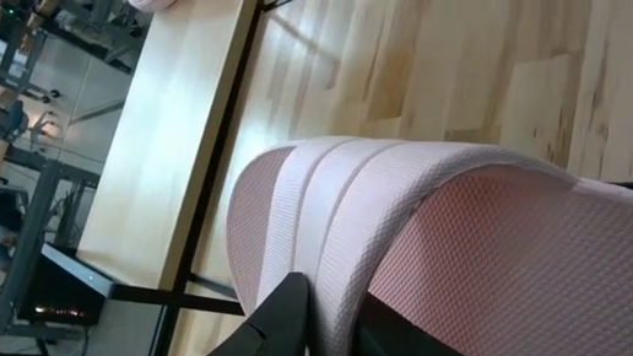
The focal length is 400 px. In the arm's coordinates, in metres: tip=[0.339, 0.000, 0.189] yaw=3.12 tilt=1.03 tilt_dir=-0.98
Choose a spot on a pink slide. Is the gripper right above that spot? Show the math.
Pink slide: at (517, 253)
Where the gripper would land: (418, 321)
Error right in the image ≈ 0.038 m
Error up in the image ≈ 0.016 m
Image right, in the arm's axes = (cos(yaw), sin(yaw)) = (cos(3.12), sin(3.12)) = (-1.000, 0.022)
Image up, in the arm's axes = (-sin(yaw), cos(yaw)) = (-0.022, -1.000)
Move = error right * image right + error up * image up = 0.038 * (-1.000, 0.022) + 0.016 * (-0.022, -1.000) = (-0.038, -0.015) m
New position = tip + move = (0.339, 0.000) + (-0.038, -0.015) = (0.301, -0.015) m
Distance to move = sqrt((-0.038)^2 + (-0.015)^2) = 0.041 m
Lined up (within 0.02 m)? 0.041 >= 0.02, so no
